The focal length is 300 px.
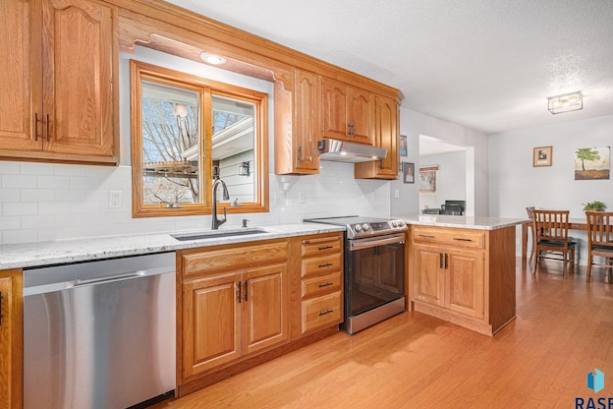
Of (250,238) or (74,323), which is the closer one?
(74,323)

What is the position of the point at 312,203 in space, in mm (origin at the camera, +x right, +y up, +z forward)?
(66, 16, 3135)

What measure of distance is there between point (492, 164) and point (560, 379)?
470cm

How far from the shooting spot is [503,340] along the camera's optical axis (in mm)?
2459

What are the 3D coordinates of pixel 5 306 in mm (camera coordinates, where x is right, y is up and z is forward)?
(-1284, -433, 1291)

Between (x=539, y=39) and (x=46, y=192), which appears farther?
(x=539, y=39)

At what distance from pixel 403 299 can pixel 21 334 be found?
286cm

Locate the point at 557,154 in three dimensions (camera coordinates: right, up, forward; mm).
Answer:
(4125, 817, 5023)

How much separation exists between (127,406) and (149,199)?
1307 mm

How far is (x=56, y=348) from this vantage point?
140 centimetres

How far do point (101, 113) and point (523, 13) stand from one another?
2.72 m

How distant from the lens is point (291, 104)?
2.61m

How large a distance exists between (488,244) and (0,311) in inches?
121

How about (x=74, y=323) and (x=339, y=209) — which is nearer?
(x=74, y=323)

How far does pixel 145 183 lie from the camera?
2.25 meters

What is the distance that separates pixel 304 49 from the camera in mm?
2536

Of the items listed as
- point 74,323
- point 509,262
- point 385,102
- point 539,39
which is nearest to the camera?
point 74,323

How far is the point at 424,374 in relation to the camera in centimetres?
201

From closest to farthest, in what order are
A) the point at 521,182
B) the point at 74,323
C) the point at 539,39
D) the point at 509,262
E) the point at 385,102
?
the point at 74,323 → the point at 539,39 → the point at 509,262 → the point at 385,102 → the point at 521,182

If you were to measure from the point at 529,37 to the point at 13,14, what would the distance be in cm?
328

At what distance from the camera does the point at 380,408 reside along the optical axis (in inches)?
66.4

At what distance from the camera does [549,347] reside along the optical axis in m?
2.32

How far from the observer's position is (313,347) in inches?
93.5
